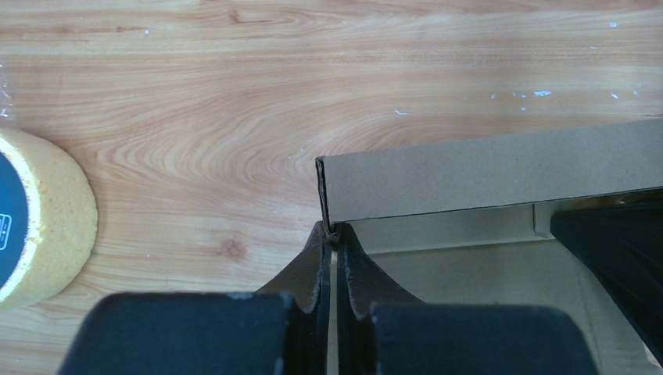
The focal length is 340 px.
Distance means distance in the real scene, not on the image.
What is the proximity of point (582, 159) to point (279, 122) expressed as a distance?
0.491ft

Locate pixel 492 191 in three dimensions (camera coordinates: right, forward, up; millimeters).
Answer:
(48, 104, 0)

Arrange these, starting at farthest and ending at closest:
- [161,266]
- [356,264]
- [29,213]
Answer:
1. [161,266]
2. [29,213]
3. [356,264]

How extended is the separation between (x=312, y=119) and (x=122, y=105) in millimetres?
121

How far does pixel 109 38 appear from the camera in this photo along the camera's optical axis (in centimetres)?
21.3

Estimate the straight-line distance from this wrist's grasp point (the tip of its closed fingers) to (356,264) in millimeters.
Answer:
52

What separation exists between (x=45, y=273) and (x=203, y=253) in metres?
0.081

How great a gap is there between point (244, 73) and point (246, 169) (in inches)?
2.31

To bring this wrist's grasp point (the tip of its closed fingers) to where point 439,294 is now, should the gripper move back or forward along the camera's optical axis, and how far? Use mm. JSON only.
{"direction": "forward", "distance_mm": 32}

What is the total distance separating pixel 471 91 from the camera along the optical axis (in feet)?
0.626

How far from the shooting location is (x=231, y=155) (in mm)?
202

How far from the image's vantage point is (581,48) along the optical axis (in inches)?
7.34

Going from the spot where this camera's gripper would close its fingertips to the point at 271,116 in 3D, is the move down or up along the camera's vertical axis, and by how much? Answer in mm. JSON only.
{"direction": "up", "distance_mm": 62}

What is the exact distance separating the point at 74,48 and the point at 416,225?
0.241 m

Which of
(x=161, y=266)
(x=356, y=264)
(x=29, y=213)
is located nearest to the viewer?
(x=356, y=264)

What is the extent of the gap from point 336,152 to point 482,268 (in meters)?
0.102

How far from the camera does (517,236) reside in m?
0.178

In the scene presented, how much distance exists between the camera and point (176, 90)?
0.680 ft

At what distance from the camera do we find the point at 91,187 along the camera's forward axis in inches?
8.21

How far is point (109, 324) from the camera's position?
0.103 ft

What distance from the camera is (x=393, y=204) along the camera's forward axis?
0.105m

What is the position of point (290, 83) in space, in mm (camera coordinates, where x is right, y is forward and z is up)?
(-28, 201, 64)

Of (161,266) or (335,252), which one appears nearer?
(335,252)

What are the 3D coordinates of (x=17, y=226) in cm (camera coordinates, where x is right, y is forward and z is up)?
(-16.1, 16.9, -1.8)

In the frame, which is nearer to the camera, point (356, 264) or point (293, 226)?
point (356, 264)

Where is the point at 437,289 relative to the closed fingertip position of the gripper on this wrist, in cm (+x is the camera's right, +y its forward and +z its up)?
(5.5, 3.3, -3.6)

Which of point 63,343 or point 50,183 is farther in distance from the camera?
point 63,343
